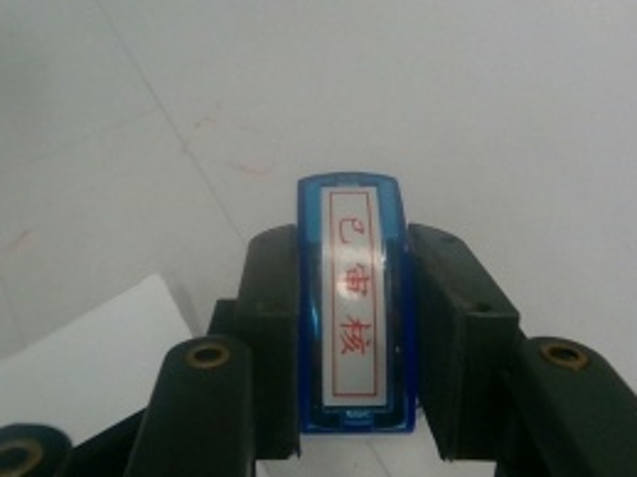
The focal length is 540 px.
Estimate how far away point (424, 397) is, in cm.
8.6
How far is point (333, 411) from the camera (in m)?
0.086
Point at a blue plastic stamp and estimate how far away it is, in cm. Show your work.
Pixel: (357, 392)
Endpoints: (355, 173), (358, 431)
Span in pixels = sqrt((358 - 355)**2 + (431 - 173)**2) = 258 px
Physical span ~ 4.4 cm
Distance from the camera = focal length * physical span / span in pixels = 540 * 4.4 / 258 = 9.2 cm
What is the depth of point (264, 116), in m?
0.256
